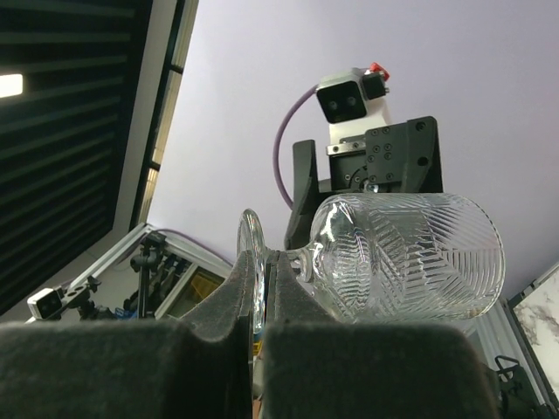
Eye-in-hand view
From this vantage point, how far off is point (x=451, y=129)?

About 27.2in.

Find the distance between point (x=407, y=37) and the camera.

About 24.9in.

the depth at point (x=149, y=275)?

About 34.9in.

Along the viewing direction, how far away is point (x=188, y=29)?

About 92.4in.

